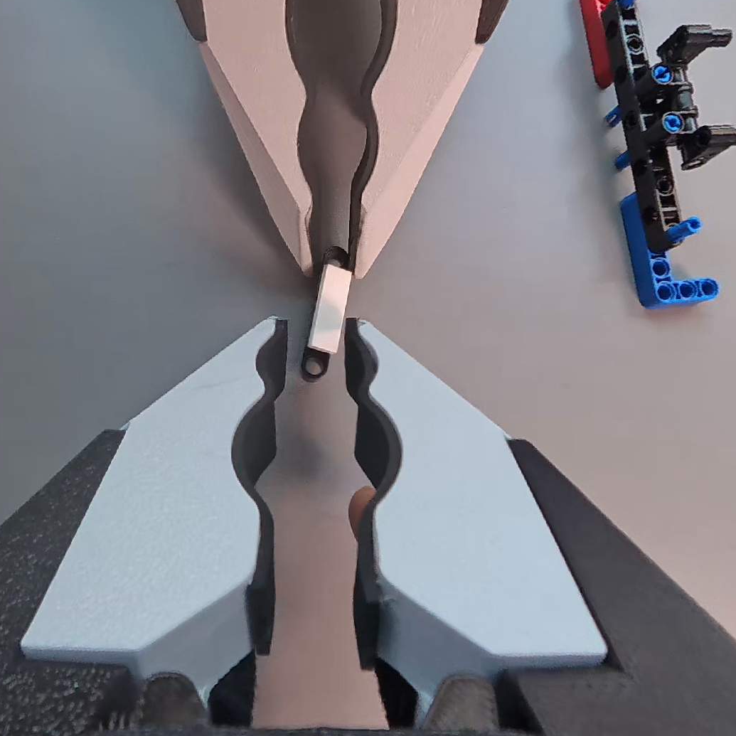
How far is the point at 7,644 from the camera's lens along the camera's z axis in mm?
60

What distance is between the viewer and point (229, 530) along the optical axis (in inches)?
2.99

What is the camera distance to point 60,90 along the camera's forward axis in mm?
165

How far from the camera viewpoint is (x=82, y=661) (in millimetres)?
59

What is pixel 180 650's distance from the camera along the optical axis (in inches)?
2.46

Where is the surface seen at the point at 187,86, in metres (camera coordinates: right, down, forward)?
(-0.058, -0.086, 0.175)

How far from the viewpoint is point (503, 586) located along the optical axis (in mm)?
72

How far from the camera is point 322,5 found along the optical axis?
19.0cm

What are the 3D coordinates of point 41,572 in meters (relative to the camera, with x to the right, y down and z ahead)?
(-0.042, 0.026, 0.068)

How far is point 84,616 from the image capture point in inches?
2.50

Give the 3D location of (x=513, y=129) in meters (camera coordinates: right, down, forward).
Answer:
(0.047, -0.079, 0.200)

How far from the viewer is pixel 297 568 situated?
0.159 metres
